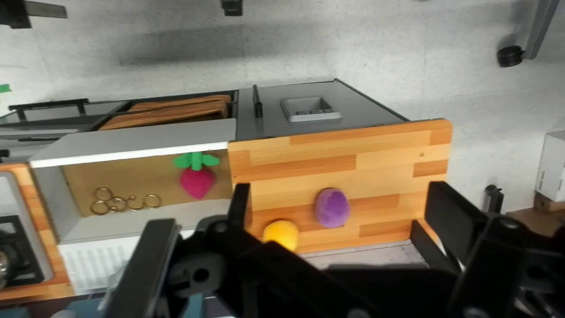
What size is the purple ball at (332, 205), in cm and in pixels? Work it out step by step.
Physical size ≈ 7.0 cm
Edge pixels: (332, 188), (332, 227)
Size in the image = 227 - 188 = 39 px
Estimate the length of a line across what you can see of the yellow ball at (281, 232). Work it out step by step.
Physical size ≈ 6.2 cm
Edge pixels: (265, 227), (297, 238)
Size in the image = √((297 - 265)² + (238 - 227)²) = 34 px
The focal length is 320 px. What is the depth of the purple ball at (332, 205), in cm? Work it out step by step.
Distance = focal length · physical size / size in the image = 320 · 7.0 / 39 = 57.4 cm
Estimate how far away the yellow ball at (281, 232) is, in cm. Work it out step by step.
Distance = focal length · physical size / size in the image = 320 · 6.2 / 34 = 58.4 cm
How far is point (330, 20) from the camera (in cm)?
103.6
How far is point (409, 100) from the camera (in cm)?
118.2
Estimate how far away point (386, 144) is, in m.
0.580
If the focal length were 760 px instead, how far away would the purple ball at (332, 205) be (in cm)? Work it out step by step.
Distance = focal length · physical size / size in the image = 760 · 7.0 / 39 = 136.4 cm
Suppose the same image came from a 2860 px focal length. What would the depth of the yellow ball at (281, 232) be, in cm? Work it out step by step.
Distance = focal length · physical size / size in the image = 2860 · 6.2 / 34 = 521.5 cm
